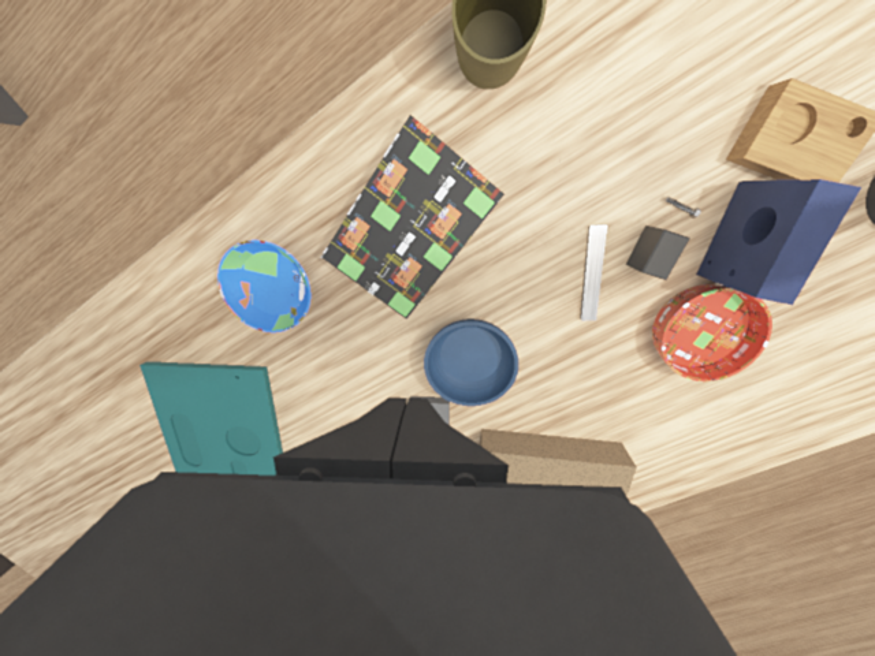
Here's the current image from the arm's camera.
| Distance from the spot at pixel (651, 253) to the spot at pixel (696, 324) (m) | 0.12 m |
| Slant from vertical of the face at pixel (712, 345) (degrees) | 90° |
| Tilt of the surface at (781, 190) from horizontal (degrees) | 90° |
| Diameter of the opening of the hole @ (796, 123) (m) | 0.03 m |
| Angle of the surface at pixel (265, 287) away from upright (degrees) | 90° |
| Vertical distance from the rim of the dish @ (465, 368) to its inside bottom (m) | 0.03 m |
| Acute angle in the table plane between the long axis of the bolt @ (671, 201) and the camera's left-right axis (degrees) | 24° |
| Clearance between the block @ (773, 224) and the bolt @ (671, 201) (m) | 0.03 m |
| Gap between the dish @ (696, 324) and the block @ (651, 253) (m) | 0.04 m |
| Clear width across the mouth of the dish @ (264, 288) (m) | 0.10 m |
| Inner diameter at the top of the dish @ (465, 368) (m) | 0.10 m |
